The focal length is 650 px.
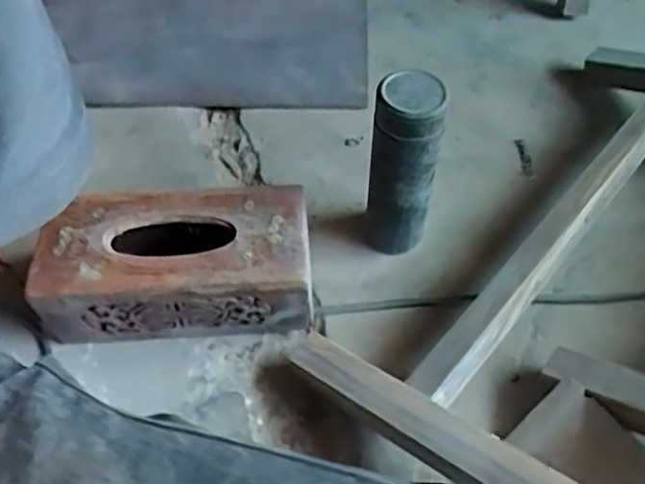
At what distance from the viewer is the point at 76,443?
0.783 ft

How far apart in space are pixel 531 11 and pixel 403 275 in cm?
64.4

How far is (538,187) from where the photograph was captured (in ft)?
2.70

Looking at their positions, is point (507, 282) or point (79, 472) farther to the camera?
point (507, 282)

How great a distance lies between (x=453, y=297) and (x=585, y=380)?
0.539 feet

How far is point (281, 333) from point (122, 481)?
1.569 ft

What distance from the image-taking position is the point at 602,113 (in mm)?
973

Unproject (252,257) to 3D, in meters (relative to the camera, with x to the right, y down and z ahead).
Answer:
(-0.068, 0.015, 0.638)

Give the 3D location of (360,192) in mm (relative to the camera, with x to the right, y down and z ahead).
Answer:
(48, -61, 802)

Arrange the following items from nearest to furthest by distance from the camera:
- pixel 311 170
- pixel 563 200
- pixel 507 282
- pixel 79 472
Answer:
pixel 79 472, pixel 507 282, pixel 563 200, pixel 311 170

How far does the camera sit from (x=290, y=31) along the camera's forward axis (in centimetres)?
92.3

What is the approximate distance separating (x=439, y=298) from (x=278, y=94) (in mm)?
378

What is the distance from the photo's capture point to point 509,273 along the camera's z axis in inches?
26.50

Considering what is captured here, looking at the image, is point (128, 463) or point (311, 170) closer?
point (128, 463)

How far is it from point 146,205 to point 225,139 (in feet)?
0.76

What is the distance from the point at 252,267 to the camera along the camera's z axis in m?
0.63

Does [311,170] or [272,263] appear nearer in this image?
[272,263]

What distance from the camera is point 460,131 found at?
0.90 meters

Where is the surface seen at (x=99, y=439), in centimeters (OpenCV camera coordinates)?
(-8.1, 7.2, 24.1)

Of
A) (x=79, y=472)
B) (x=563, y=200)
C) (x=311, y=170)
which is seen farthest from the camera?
(x=311, y=170)

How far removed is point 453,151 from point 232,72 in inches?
12.56

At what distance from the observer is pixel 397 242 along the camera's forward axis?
739mm

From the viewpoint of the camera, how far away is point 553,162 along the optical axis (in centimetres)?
84.7
